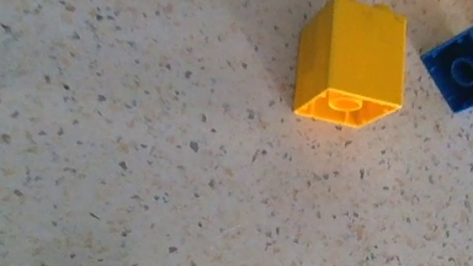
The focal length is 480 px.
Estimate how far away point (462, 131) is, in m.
0.224
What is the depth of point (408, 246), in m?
0.205
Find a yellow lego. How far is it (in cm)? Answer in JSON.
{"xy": [351, 49], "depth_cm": 17.6}
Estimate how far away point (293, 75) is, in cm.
20.4
